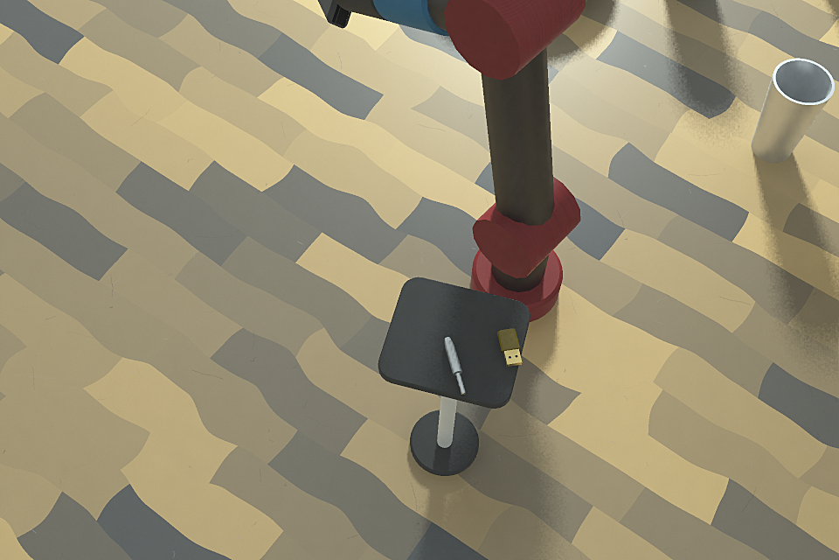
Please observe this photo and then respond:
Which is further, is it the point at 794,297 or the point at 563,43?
the point at 563,43

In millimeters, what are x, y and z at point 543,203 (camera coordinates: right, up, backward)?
(113, 70, -962)

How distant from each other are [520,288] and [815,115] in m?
0.381

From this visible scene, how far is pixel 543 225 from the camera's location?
98.2cm

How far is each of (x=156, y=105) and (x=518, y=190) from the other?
0.511 metres

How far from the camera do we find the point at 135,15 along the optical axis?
51.53 inches

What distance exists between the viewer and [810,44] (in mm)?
1307

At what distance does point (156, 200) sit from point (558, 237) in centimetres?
45.8

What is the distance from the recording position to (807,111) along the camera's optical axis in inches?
44.03

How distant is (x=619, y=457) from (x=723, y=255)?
270 millimetres

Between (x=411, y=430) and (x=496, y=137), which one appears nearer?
(x=496, y=137)

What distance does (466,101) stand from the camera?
4.097 ft

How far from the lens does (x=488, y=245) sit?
101.3 centimetres

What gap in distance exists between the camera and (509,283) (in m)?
1.064

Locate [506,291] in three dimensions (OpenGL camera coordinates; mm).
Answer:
(89, -12, -1075)

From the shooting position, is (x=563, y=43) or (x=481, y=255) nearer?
(x=481, y=255)

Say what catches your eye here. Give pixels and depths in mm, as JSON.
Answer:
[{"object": "plug", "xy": [509, 346], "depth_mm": 824}]

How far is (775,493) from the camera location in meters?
1.006
